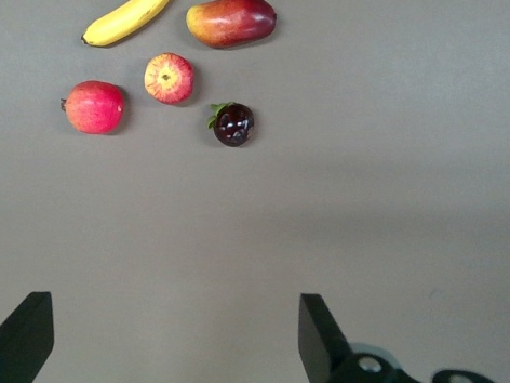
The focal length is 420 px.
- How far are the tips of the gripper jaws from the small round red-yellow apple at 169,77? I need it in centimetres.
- ~44 centimetres
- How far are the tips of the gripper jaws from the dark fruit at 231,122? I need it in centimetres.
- ~43 centimetres
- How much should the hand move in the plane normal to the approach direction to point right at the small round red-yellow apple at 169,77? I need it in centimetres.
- 3 centimetres left; 13 centimetres up
